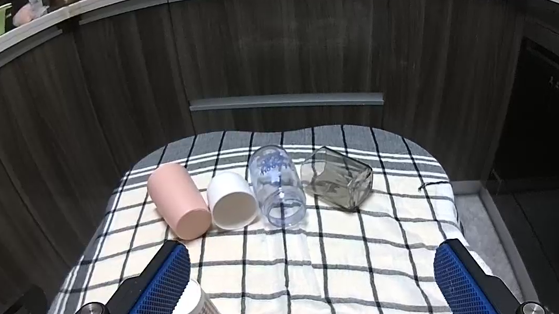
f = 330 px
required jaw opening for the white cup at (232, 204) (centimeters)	6.2
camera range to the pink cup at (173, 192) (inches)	16.6
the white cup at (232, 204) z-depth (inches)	16.8
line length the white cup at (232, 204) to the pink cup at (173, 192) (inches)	3.4
